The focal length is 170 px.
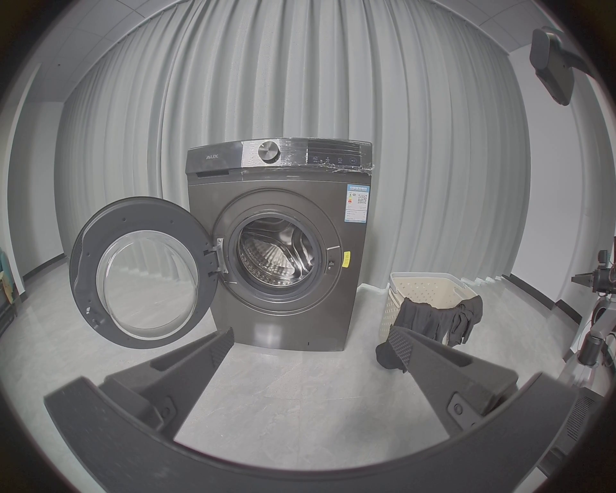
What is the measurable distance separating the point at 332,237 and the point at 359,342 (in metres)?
0.580

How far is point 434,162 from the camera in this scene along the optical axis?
3.006ft

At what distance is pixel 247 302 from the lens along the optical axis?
1.959ft

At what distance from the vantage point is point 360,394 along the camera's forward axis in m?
0.485

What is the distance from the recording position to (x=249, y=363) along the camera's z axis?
1.984ft

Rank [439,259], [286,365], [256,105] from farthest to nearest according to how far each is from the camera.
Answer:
1. [439,259]
2. [256,105]
3. [286,365]

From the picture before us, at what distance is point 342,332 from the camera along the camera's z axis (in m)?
0.628

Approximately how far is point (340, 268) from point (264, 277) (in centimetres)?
30.1

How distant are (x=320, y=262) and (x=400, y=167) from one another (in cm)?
83.7

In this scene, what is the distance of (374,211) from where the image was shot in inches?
41.66

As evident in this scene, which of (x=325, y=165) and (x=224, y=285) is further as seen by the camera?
(x=224, y=285)

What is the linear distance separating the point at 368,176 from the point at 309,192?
6.87 inches

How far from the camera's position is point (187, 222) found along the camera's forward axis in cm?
41.1

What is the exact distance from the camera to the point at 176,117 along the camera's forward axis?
2.550ft

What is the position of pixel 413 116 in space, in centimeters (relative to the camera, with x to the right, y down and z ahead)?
(68.5, -83.7, 79.1)

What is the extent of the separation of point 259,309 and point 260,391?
32.6 cm

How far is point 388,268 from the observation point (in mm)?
1103

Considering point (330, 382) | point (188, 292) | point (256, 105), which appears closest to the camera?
point (188, 292)

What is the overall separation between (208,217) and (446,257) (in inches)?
61.55

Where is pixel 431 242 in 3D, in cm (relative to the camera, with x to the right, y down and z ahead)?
(91.1, -2.3, 105.8)

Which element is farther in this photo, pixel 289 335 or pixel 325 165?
pixel 289 335

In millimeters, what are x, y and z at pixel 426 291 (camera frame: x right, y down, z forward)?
(602, 230, 723)
